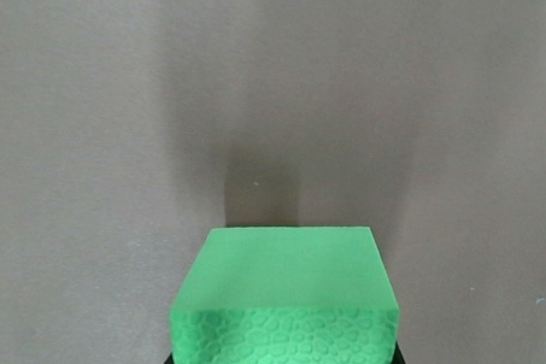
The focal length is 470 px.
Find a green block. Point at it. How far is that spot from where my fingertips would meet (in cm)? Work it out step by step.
Where the fingertips would meet: at (289, 347), depth ≈ 16.4 cm
Green block: at (286, 313), depth ≈ 12.1 cm
Forward = object depth − fingertip depth = 12.1 − 16.4 = -4.3 cm
Right of the fingertips ≈ 0.2 cm
Down from the fingertips ≈ -2.4 cm
Distance = √(forward² + right² + down²) = √((-4.3)² + 0.2² + (-2.4)²) = 4.9 cm
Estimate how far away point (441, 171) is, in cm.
20.0
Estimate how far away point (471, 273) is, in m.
0.216
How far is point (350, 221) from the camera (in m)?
0.200
